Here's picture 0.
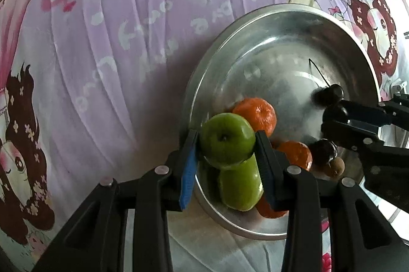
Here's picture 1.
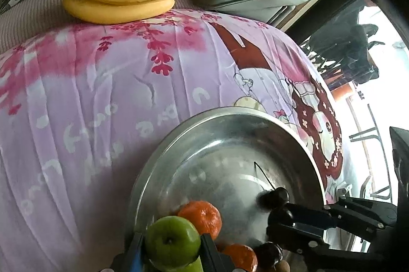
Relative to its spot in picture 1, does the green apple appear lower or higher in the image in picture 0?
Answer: higher
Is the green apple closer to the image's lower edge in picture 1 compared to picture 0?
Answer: yes
